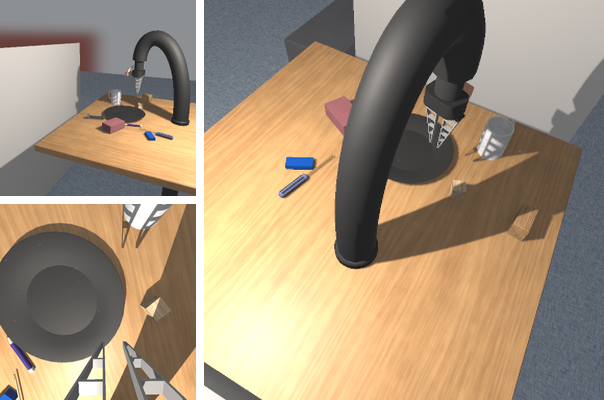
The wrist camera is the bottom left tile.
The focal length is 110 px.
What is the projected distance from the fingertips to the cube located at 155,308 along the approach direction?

Approximately 8.4 cm.

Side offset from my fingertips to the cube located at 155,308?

7.9 cm right.

